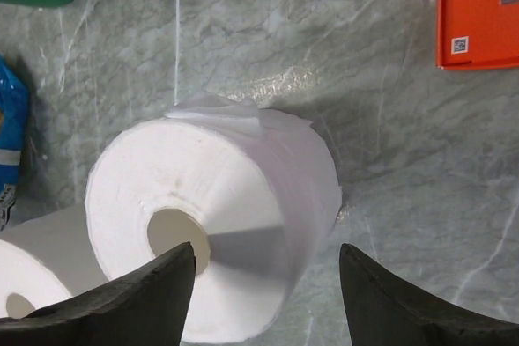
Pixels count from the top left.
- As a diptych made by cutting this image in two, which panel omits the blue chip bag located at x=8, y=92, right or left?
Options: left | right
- right
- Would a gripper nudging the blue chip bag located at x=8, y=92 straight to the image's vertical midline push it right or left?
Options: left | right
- right
